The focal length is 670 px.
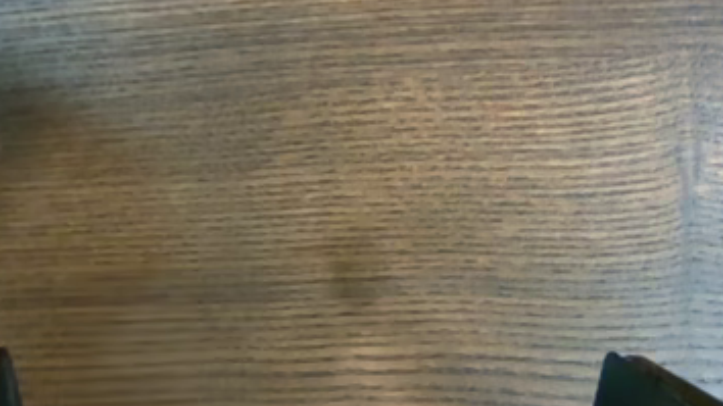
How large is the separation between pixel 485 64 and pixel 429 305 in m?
0.06

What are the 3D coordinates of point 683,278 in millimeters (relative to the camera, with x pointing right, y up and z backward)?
(74, -17, -158)

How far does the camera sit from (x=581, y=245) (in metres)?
0.16

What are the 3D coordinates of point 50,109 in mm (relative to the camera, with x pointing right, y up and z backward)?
(-78, 23, -160)

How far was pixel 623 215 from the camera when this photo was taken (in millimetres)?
157

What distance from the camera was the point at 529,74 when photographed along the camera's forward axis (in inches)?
6.03

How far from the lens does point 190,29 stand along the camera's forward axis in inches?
6.11

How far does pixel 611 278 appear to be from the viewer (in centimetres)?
15.9

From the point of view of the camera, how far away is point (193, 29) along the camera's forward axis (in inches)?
6.11

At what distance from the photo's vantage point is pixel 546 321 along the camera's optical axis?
0.16m

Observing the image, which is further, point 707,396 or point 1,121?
point 1,121

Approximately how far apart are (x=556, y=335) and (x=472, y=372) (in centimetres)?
2.1

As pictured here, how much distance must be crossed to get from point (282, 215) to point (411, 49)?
50 mm

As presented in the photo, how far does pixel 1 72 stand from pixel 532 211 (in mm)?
135

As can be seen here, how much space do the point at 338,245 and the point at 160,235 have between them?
0.04 m

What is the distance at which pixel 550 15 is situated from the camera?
15.1cm

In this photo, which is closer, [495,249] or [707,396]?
[707,396]

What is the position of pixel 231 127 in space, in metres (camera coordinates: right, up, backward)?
(-0.031, 0.018, -0.158)

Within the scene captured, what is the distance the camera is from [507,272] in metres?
0.16

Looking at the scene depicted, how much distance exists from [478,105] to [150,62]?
0.08 meters

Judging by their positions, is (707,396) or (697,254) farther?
(697,254)
